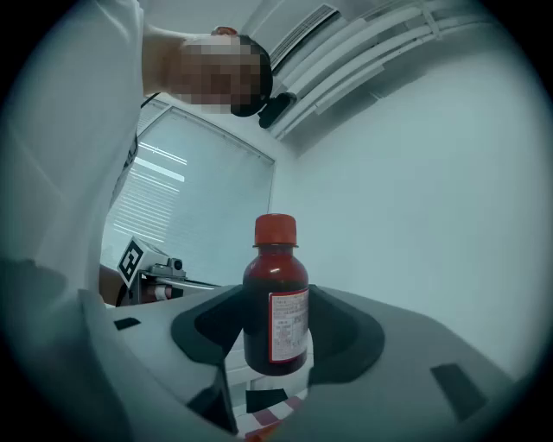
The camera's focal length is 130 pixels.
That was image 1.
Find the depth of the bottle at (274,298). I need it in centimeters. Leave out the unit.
8.6

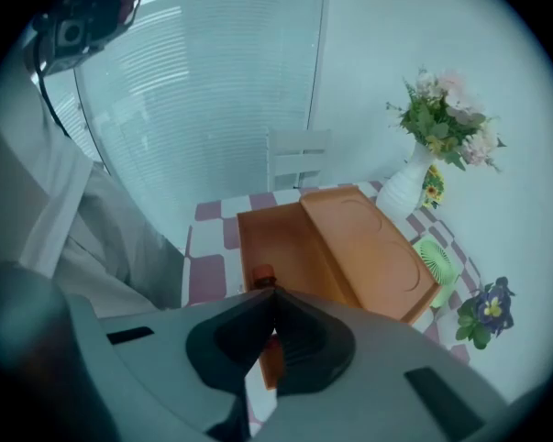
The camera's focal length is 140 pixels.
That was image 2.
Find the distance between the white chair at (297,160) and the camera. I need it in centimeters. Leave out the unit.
65.4

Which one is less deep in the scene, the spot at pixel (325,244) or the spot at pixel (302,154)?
spot at pixel (325,244)

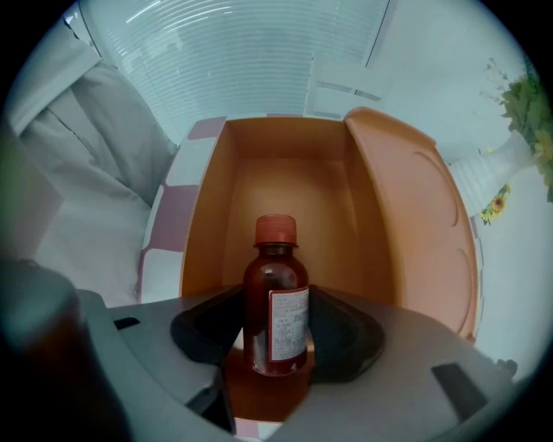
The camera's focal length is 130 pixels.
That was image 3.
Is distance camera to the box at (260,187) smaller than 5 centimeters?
No.

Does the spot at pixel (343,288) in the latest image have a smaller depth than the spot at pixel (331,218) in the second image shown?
Yes.

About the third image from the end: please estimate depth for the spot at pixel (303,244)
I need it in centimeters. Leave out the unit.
87.1

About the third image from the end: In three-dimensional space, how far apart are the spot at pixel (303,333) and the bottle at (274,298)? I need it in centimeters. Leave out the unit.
4.5

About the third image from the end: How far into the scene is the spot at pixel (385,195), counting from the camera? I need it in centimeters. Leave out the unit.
54.4

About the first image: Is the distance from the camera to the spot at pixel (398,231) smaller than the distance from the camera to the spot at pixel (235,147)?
Yes.

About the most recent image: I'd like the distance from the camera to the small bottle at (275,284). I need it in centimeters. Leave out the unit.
7.7

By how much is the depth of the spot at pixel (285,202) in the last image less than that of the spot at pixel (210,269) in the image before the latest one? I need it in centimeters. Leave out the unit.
9.4

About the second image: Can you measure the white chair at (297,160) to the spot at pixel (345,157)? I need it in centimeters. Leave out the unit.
30.0

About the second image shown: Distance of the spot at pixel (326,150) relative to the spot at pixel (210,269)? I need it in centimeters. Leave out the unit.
75.9

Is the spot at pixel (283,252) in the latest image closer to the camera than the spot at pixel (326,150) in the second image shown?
Yes.

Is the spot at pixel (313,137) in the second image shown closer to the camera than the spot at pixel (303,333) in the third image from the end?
No.

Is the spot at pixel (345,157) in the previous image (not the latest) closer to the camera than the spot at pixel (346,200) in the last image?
No.

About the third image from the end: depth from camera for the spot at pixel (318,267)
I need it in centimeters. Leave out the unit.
73.6

